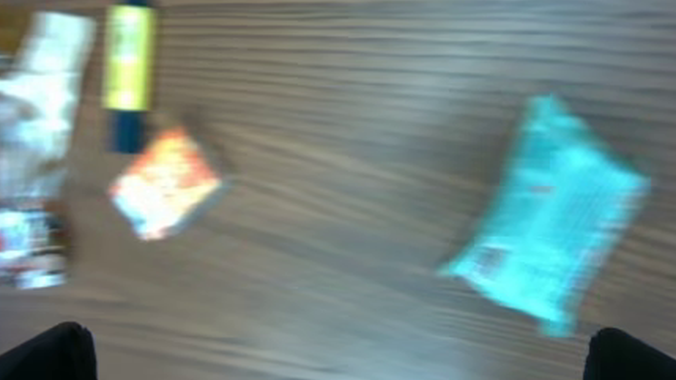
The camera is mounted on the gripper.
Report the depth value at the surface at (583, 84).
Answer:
29.8 cm.
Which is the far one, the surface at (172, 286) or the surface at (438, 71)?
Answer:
The surface at (172, 286).
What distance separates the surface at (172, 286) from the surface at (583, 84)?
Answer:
33.3 cm.
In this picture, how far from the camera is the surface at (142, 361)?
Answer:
44.0 cm.
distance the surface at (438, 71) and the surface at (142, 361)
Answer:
34.0 cm.
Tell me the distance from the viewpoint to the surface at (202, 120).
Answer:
37.7 cm.
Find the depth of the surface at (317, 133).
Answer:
35.3 cm.
